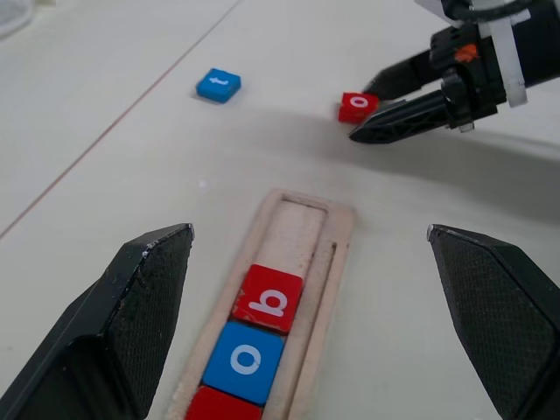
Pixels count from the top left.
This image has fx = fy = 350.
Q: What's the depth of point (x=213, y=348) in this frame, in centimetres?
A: About 16.7 centimetres from the camera.
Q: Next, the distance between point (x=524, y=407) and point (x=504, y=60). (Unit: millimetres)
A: roughly 199 millimetres
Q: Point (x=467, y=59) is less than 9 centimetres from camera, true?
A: no
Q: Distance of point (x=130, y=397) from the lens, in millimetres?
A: 64 millimetres, roughly.
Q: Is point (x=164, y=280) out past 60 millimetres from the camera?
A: yes
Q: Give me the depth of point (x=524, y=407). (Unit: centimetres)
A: It's 6.3 centimetres away.
